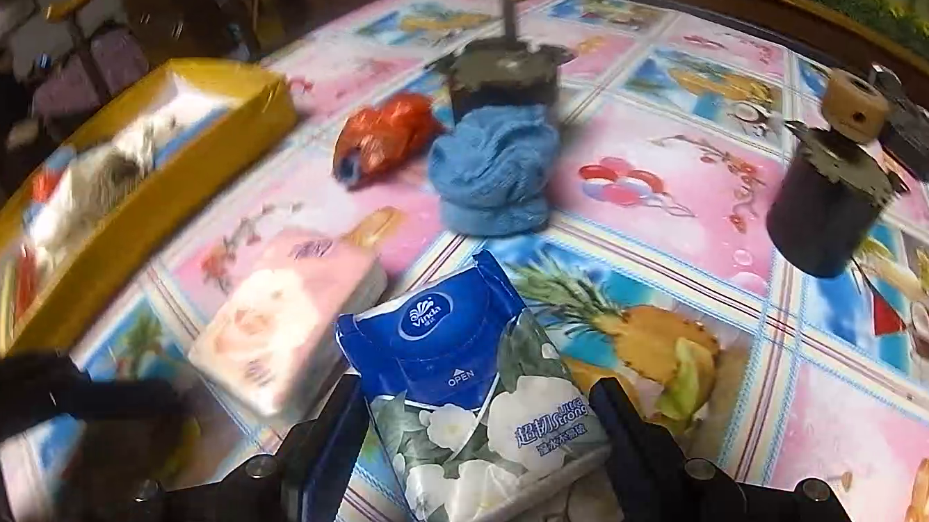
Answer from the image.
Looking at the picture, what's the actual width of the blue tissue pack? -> Approximately 54 millimetres.
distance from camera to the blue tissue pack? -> The blue tissue pack sits about 108 millimetres away.
